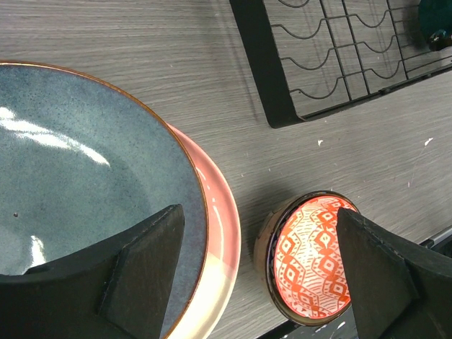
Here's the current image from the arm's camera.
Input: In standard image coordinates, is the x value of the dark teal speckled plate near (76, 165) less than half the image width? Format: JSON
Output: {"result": "yes"}
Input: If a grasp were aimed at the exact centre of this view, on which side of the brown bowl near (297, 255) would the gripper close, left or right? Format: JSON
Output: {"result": "left"}
